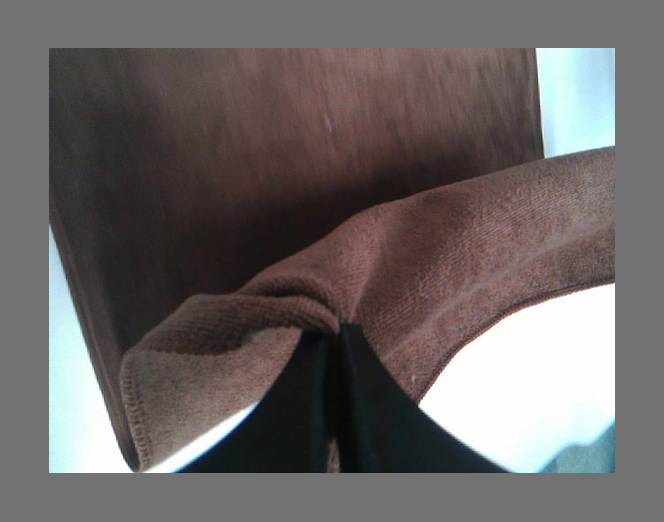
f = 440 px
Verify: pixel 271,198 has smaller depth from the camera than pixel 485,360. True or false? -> true
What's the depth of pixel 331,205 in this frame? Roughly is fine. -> 24 cm, roughly.
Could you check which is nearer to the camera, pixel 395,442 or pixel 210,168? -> Pixel 395,442 sits closer.
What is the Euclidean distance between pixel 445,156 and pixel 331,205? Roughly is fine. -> 10 cm
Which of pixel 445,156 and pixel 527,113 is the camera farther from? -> Pixel 527,113 is further away.
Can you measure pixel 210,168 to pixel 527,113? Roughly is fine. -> They're about 25 cm apart.
